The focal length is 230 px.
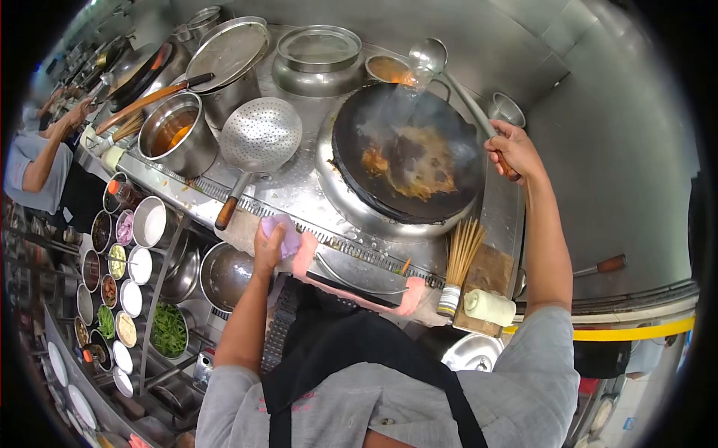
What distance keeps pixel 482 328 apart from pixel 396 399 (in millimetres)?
519

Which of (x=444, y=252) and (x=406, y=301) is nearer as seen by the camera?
(x=406, y=301)

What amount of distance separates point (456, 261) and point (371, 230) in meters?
0.262

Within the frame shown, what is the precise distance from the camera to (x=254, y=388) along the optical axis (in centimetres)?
23.7

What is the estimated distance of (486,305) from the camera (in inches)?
20.96

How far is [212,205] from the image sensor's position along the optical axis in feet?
1.831

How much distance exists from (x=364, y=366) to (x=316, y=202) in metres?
0.489

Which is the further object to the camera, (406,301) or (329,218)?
(329,218)

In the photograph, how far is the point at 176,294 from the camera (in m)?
0.721

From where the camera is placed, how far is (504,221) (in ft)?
2.253

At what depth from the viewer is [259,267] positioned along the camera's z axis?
18.67 inches

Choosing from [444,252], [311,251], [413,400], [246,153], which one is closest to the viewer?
[413,400]

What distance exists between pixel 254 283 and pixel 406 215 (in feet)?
1.243

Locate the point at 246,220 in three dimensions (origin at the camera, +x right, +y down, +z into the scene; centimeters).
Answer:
(-28.8, -2.4, 56.6)

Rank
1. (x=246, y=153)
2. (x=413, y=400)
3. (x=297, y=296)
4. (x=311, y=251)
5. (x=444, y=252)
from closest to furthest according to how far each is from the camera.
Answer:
(x=413, y=400), (x=311, y=251), (x=246, y=153), (x=444, y=252), (x=297, y=296)

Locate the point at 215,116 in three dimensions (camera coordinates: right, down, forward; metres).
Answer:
(-0.478, -0.389, 0.614)

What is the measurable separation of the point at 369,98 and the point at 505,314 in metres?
0.753

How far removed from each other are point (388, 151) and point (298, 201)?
30.2cm

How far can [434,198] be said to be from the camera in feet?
2.014

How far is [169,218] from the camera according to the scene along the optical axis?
53.6 centimetres

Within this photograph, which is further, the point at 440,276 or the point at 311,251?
the point at 440,276

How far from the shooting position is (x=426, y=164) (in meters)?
0.665

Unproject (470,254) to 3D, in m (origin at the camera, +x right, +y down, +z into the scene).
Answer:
(0.336, 0.074, 0.607)
